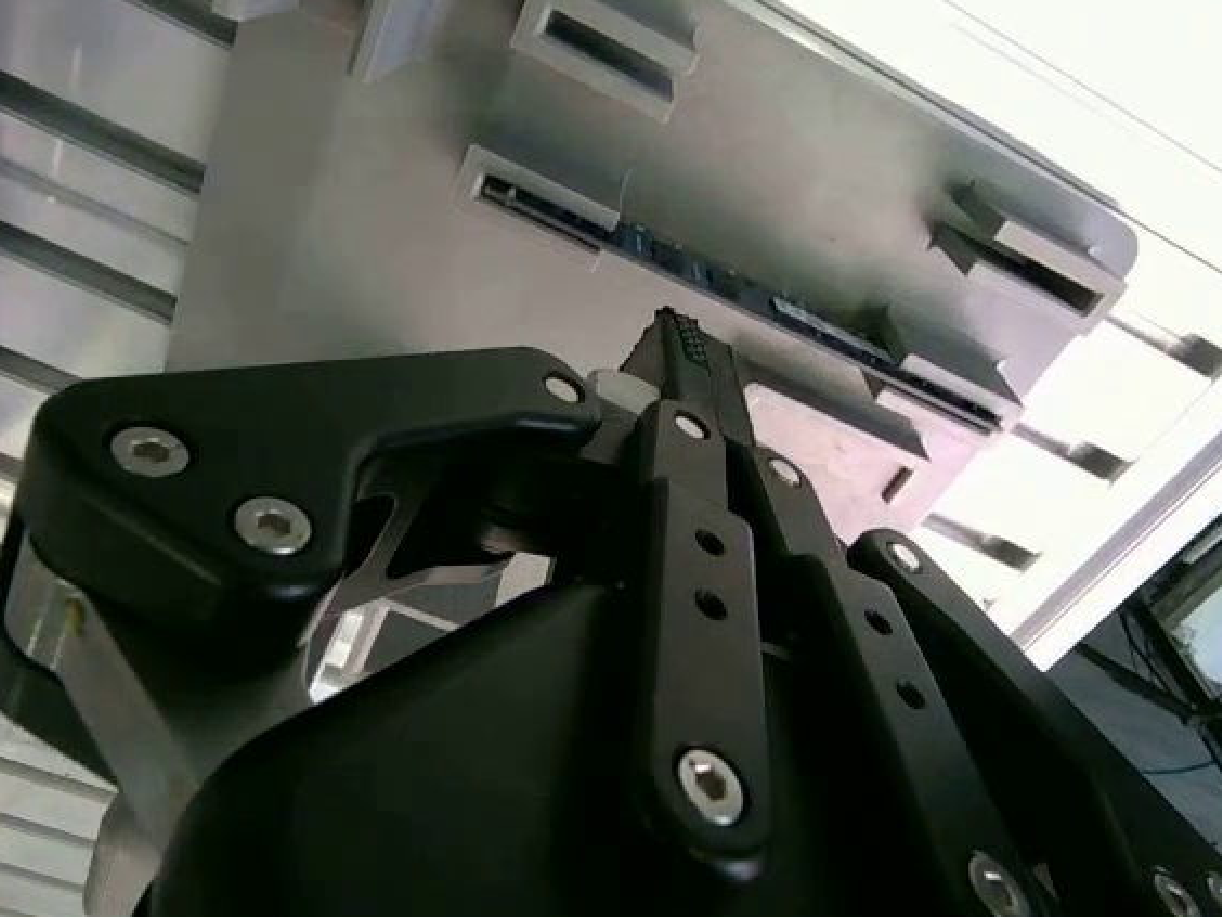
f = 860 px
(1) How far does the grey holder block seen at column 616, row 55 extend at its longest?
Solution: Roughly 1.3 in
(2) Does the grey holder block seen at column 616, row 55 fit in 1 in of space side to side? True or false?
Solution: True
